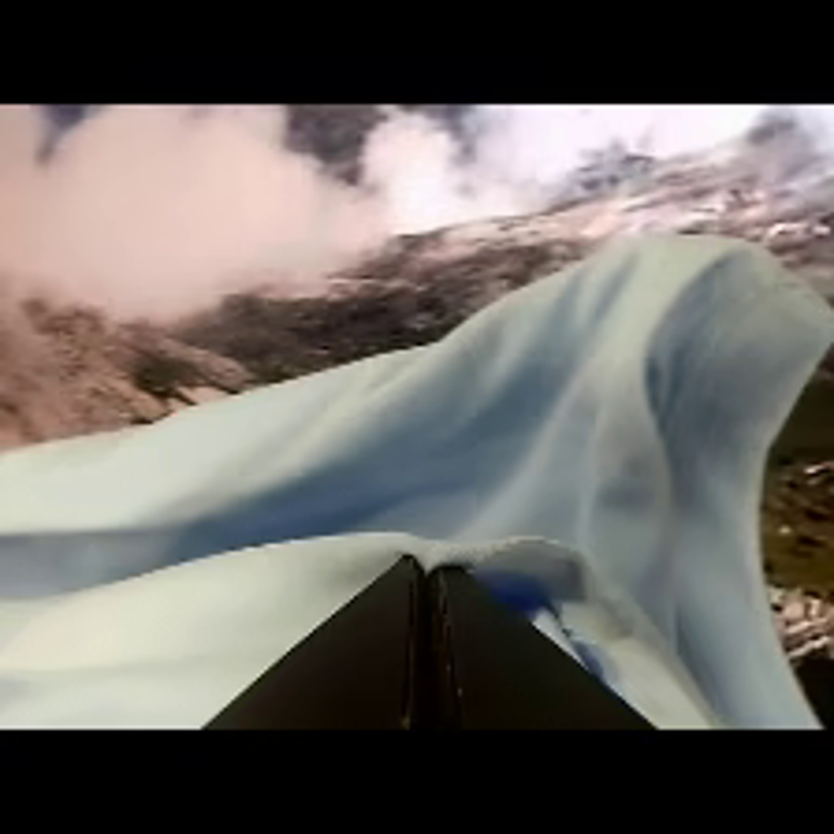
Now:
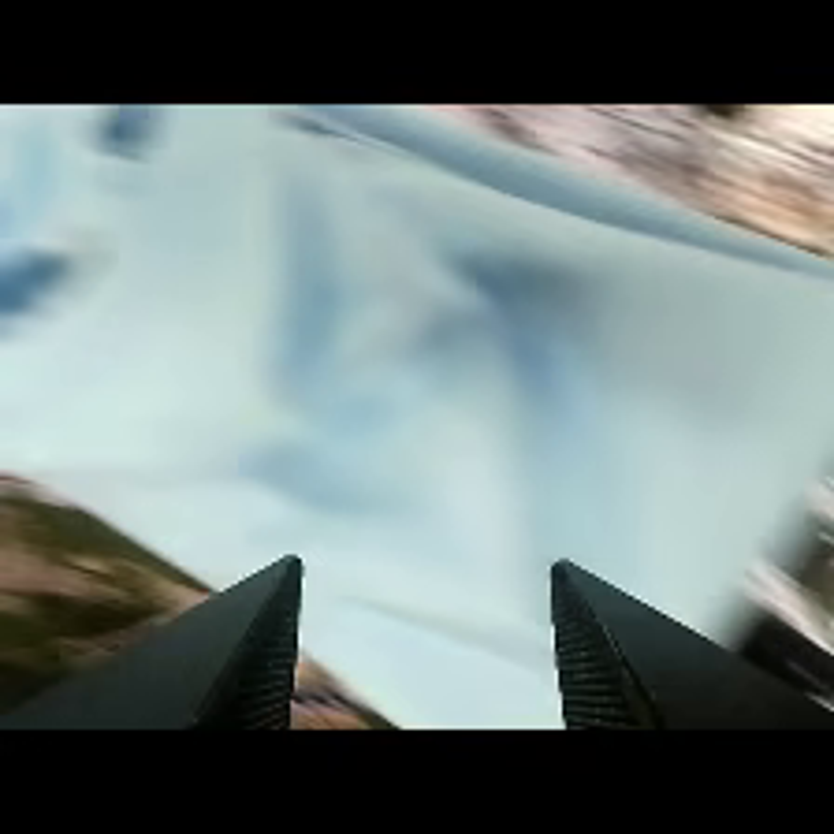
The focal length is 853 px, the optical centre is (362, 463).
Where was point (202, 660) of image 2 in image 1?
on the gripper
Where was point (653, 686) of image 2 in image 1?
on the gripper
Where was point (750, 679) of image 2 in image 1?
on the gripper
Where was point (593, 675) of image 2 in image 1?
on the gripper
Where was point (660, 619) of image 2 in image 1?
on the gripper
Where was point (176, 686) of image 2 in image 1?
on the gripper
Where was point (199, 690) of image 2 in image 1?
on the gripper
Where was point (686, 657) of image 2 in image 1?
on the gripper
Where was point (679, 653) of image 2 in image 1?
on the gripper
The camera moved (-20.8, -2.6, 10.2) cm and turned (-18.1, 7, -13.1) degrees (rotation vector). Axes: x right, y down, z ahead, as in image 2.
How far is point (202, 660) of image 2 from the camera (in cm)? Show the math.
In image 1: it moves with the camera, so can't triangulate
Estimated depth ≈ 12.4 cm
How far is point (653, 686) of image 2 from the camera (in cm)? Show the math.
In image 1: it moves with the camera, so can't triangulate
Estimated depth ≈ 13.0 cm
